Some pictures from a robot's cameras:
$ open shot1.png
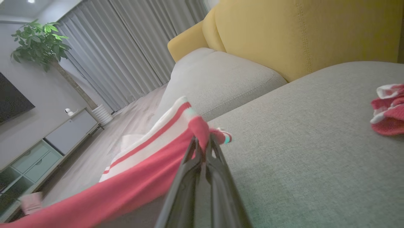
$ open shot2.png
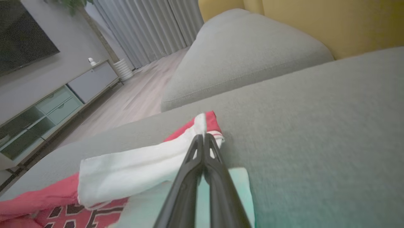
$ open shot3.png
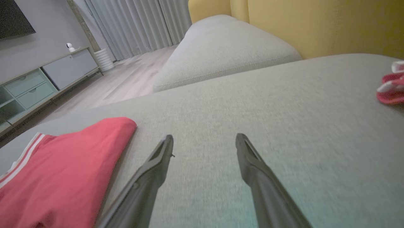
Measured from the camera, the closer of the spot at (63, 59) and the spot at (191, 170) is the spot at (191, 170).
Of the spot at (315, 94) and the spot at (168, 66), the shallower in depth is the spot at (315, 94).
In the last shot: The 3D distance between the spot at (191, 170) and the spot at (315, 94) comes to 20.7 centimetres.
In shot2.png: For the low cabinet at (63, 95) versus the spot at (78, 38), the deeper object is the spot at (78, 38).
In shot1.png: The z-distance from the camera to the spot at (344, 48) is 39.3 centimetres.
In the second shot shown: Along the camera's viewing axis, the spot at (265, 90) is 26.7 centimetres out.
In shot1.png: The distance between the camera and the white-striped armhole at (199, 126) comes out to 9.6 centimetres.
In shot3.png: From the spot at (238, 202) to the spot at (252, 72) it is 30.2 centimetres.
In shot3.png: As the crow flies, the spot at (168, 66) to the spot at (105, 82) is 206.1 centimetres.
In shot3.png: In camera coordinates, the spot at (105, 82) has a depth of 224.5 centimetres.
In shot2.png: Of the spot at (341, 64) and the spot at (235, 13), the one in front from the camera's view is the spot at (341, 64).
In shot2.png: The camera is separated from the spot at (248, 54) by 48.8 centimetres.
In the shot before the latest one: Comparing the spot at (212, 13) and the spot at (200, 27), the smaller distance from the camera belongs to the spot at (212, 13).
